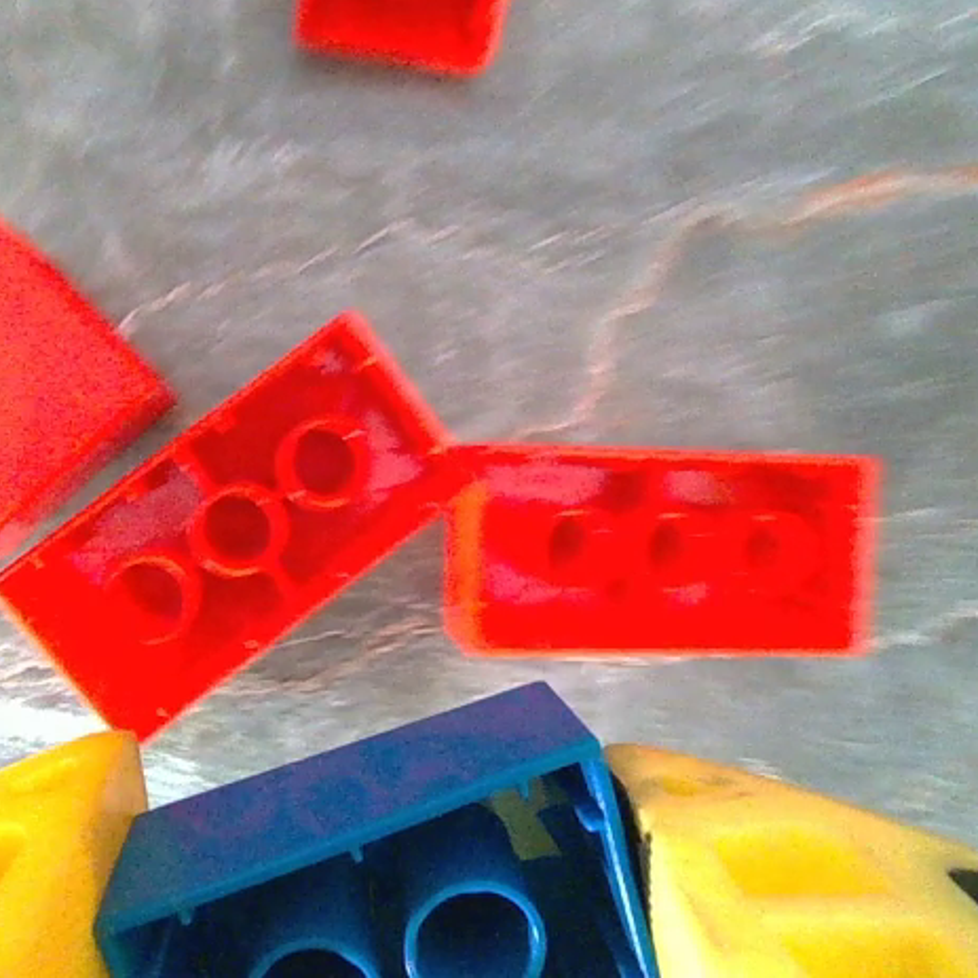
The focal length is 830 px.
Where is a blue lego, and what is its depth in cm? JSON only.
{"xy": [415, 818], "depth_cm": 6.5}
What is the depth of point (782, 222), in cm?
15.1
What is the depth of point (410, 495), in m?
0.126
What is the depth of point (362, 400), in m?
0.125
